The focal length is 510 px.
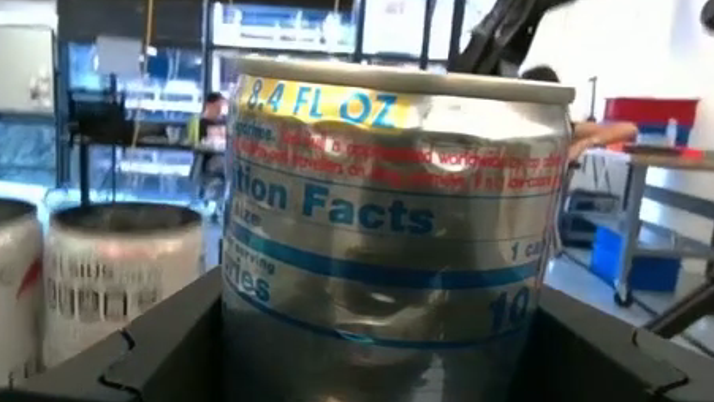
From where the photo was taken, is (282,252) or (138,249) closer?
(282,252)

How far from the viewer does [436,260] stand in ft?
0.23

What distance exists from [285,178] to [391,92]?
18 mm

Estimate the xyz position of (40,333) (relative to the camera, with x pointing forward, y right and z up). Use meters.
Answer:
(0.172, -0.113, -0.047)

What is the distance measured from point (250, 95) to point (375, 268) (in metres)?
0.03

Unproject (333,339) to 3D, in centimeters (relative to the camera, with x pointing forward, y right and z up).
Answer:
(7.2, -0.4, -1.9)

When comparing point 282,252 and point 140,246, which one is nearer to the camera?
point 282,252

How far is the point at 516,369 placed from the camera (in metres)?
0.08

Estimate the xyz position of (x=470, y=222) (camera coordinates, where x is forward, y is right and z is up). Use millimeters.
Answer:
(70, 15, -3)

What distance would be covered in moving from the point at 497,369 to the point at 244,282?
0.133 ft

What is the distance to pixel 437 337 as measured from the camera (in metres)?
0.07

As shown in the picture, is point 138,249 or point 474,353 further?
point 138,249

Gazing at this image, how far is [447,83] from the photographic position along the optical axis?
6.7 centimetres

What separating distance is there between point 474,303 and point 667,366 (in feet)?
0.08

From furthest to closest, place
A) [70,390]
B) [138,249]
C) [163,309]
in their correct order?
[138,249] → [163,309] → [70,390]

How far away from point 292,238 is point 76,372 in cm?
3.2

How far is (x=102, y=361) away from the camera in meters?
0.06

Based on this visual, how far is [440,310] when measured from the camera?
7.2cm

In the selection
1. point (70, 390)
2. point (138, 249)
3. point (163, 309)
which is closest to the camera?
point (70, 390)

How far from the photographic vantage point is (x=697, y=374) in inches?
2.57

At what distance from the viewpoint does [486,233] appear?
71mm

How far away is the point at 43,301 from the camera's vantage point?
17.1 cm

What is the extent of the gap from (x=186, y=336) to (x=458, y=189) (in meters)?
0.04
